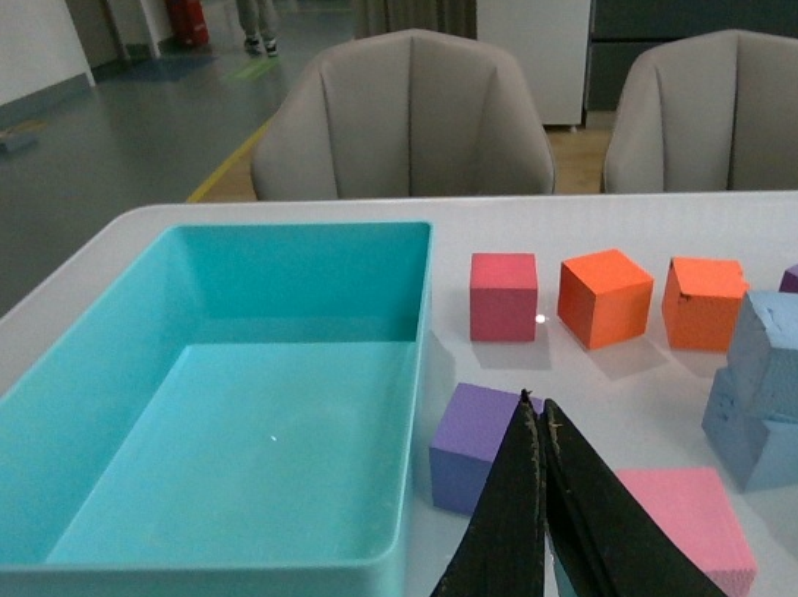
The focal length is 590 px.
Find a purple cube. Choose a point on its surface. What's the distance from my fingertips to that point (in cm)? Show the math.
Where the fingertips would meet: at (519, 398), depth ≈ 10.2 cm
Purple cube: at (479, 444), depth ≈ 34.6 cm
Forward = object depth - fingertip depth = 34.6 - 10.2 = 24.4 cm
Right of the fingertips ≈ -0.2 cm
Down from the fingertips ≈ 7.9 cm
Distance = sqrt(forward^2 + right^2 + down^2) = sqrt(24.4^2 + (-0.2)^2 + 7.9^2) = 25.6 cm
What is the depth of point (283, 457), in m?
0.421
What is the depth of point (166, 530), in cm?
37.1
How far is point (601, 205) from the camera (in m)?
0.777
